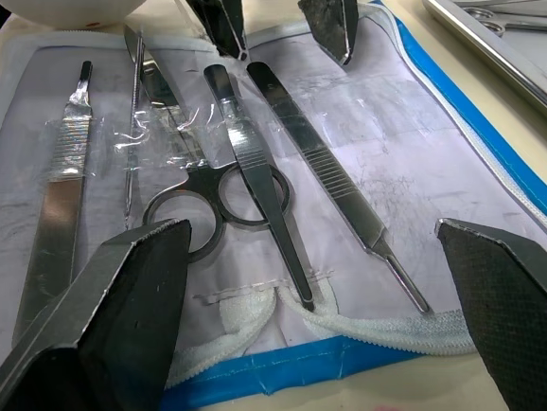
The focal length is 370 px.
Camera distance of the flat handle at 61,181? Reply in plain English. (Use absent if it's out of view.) Depth: 0.119 meters.
